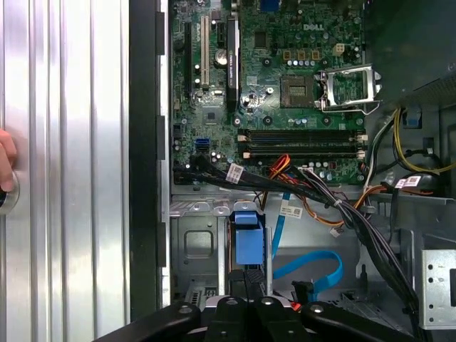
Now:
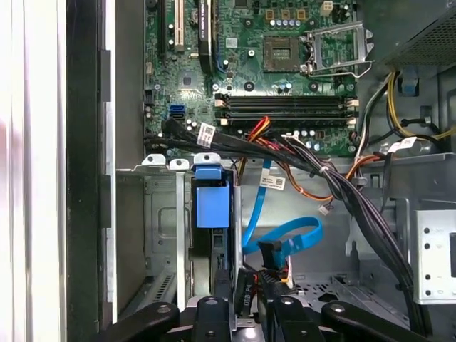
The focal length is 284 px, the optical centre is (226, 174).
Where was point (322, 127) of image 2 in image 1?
[334, 158]
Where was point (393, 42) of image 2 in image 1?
[400, 88]
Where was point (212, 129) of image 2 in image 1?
[241, 169]
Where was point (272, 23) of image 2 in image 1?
[289, 63]
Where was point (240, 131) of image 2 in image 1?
[260, 163]
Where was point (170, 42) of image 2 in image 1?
[196, 81]
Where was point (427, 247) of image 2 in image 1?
[430, 281]
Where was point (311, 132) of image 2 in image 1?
[324, 164]
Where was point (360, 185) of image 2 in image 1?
[368, 213]
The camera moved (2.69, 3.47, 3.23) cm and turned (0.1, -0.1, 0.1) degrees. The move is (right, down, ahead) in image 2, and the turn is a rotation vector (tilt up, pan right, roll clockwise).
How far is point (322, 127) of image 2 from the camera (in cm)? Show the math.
Same point in image 1: (334, 158)
Lens distortion: small
With the camera's turn undone = (334, 158) rotated by (-0.1, 0.1, -0.1) degrees = (335, 158)
Parallax in y = 158 − 127 = 31 px
Pixels from centre = 158 − 174 = -16 px
Depth = (focal length × move down − pixels from centre × move ahead) / parallax = (284 × 3.47 − (-16) × 3.23) / 31 = (985.48 − (-51.68)) / 31 = 1037.16 / 31 = 33.5 cm
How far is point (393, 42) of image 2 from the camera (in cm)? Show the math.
Same point in image 1: (400, 88)
Lens distortion: small
With the camera's turn undone = (400, 88) rotated by (-0.1, 0.1, -0.1) degrees = (400, 88)
Parallax in y = 88 − 42 = 46 px
Pixels from centre = 88 − 174 = -86 px
Depth = (focal length × move down − pixels from centre × move ahead) / parallax = (284 × 3.47 − (-86) × 3.23) / 46 = (985.48 − (-277.78)) / 46 = 1263.26 / 46 = 27.5 cm
